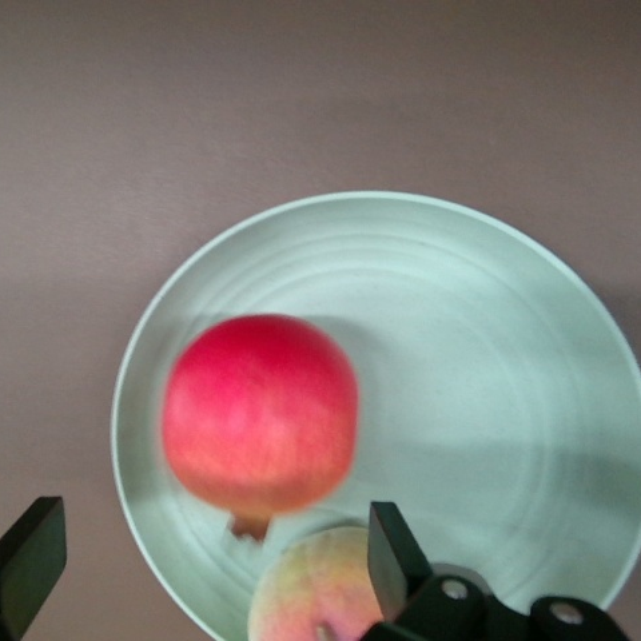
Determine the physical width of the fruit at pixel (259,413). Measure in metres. around 0.078m
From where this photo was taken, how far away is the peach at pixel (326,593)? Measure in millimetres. around 197mm
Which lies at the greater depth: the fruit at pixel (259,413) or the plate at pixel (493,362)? the plate
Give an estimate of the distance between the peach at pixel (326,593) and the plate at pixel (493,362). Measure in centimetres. around 12.0cm
